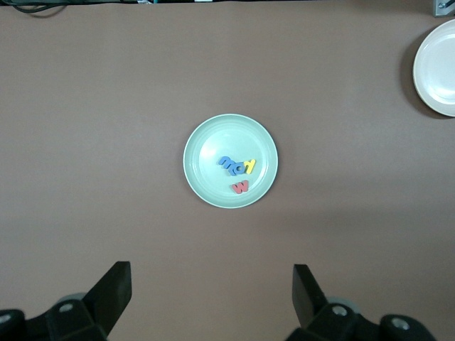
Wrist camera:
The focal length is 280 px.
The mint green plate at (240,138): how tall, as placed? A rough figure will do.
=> As it sits, the mint green plate at (240,138) is 21 millimetres tall.
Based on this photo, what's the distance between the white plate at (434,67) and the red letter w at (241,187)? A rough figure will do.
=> The white plate at (434,67) and the red letter w at (241,187) sit about 479 millimetres from each other.
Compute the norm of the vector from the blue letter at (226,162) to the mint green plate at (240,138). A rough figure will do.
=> distance from the blue letter at (226,162) to the mint green plate at (240,138) is roughly 61 millimetres
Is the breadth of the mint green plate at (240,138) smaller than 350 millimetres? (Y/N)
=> Y
